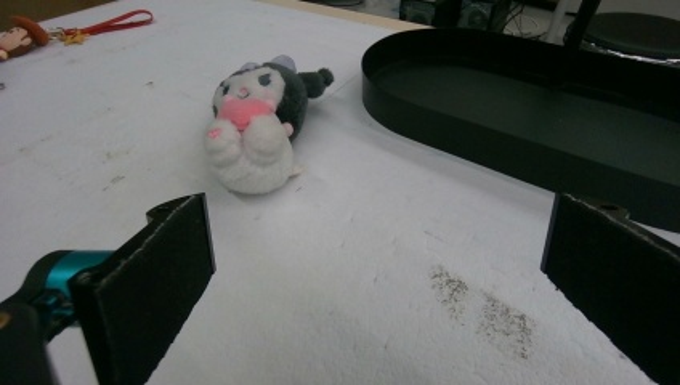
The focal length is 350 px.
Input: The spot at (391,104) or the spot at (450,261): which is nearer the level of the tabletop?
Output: the spot at (450,261)
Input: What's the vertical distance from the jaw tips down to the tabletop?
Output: 7.3 centimeters
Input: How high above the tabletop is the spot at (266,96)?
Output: 4.7 centimeters
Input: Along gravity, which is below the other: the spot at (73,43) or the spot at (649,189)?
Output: the spot at (73,43)
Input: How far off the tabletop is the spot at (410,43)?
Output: 2.0 centimeters
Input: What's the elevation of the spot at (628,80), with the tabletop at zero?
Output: 1.6 centimeters
